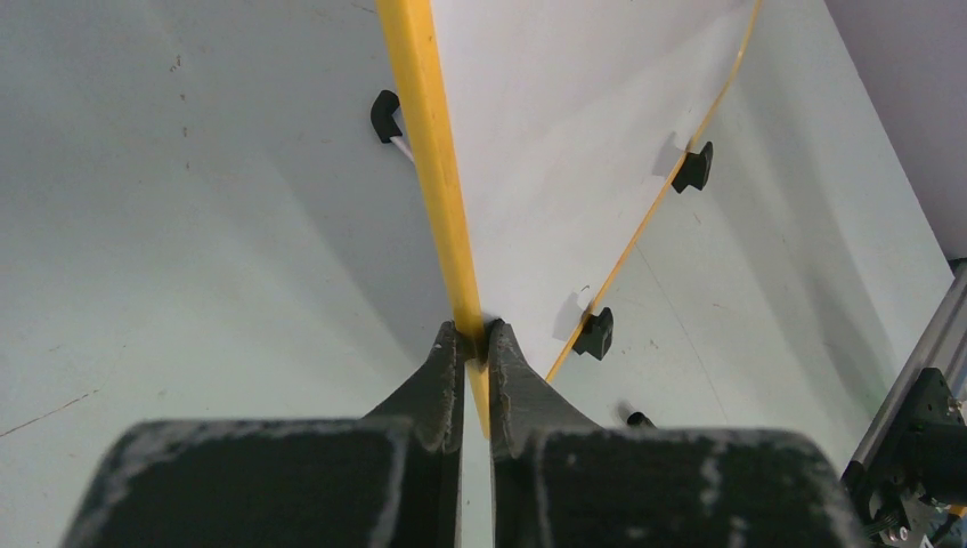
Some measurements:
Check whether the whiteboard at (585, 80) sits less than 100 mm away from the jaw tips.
Yep.
